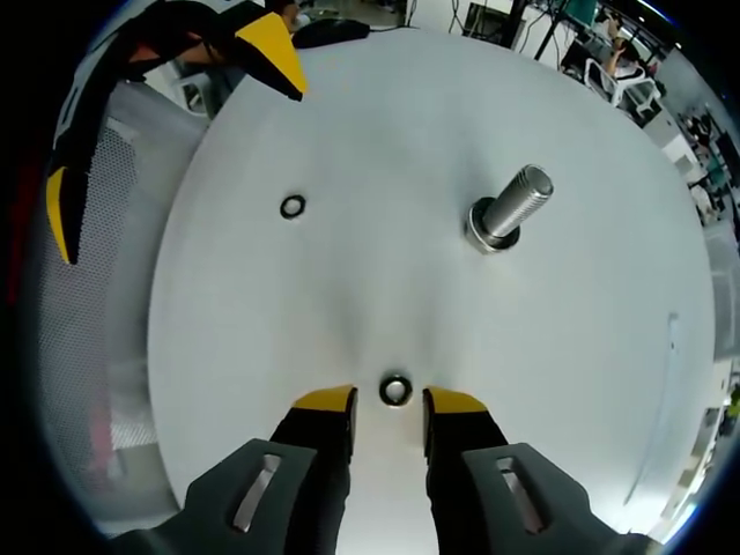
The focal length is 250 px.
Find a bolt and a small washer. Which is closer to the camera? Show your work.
Bolt: pixel (505, 209), depth ≈ 10.9 cm
Small washer: pixel (397, 390), depth ≈ 13.1 cm
Comparison: 10.9 < 13.1
Answer: bolt
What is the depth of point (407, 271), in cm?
14.5
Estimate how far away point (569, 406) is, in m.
0.12
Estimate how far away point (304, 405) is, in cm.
8.4
